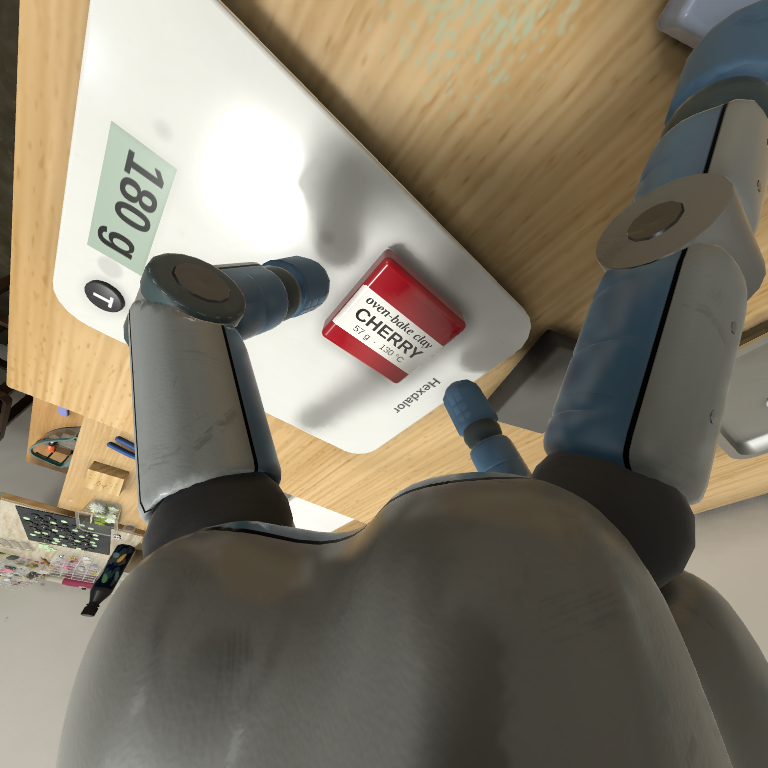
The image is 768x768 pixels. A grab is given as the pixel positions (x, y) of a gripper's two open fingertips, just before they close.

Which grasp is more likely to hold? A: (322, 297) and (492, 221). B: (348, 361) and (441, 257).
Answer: B

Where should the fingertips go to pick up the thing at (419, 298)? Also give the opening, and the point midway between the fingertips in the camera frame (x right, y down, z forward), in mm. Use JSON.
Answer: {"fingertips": [[333, 272], [441, 356]], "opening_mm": 77, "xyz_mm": [5, -35, 172]}

